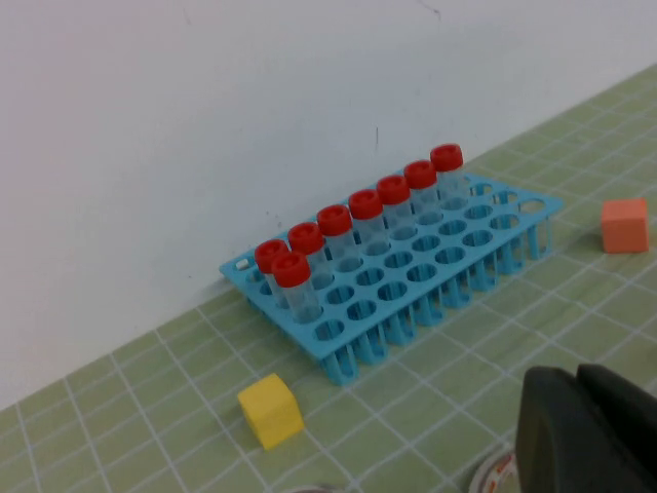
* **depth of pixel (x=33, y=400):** 63.8 cm
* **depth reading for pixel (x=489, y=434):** 44.9 cm
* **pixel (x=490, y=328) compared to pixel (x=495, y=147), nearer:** pixel (x=490, y=328)
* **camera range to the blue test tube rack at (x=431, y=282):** 54.2 cm
